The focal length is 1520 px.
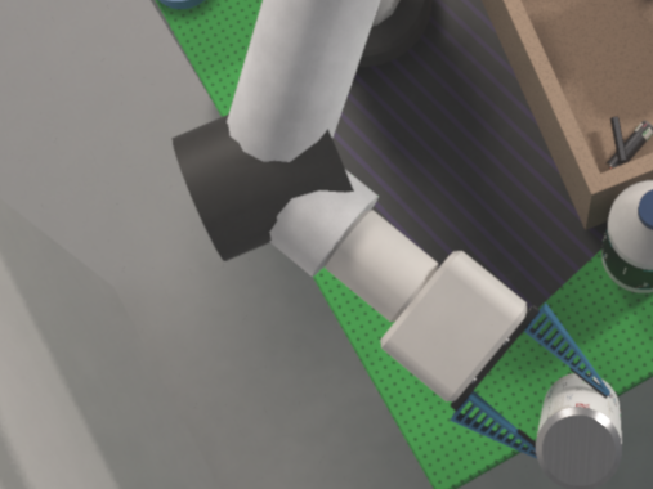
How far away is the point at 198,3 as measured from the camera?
1.402m

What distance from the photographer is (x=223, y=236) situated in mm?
1006

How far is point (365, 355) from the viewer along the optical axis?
4.304 feet

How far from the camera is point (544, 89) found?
1.221m

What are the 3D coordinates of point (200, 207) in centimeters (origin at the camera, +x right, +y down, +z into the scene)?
(-8.3, -2.4, 99.6)

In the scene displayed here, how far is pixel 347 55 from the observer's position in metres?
0.956

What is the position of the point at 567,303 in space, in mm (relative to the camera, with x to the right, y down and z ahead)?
(205, 50, 1301)

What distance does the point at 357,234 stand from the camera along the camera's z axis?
1.008 m

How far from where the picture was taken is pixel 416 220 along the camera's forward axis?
52.48 inches

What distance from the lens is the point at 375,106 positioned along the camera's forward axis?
1361mm

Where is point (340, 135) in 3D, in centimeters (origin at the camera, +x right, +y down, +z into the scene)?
(1.3, -9.7, 135.9)

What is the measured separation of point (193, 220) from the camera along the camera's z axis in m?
2.298
